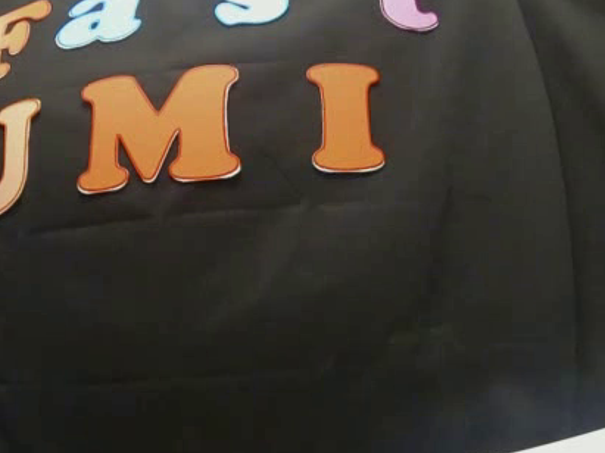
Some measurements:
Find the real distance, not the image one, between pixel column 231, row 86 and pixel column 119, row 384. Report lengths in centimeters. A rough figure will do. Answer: 96 cm
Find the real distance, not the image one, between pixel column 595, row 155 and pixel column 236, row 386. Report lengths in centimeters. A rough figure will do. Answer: 123 cm
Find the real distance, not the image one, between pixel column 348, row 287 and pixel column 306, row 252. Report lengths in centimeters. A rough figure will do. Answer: 15 cm
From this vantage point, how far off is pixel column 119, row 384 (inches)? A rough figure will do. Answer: 46 in
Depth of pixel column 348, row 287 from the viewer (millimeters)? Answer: 1185 mm
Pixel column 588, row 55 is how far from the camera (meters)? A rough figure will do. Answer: 1.14 m
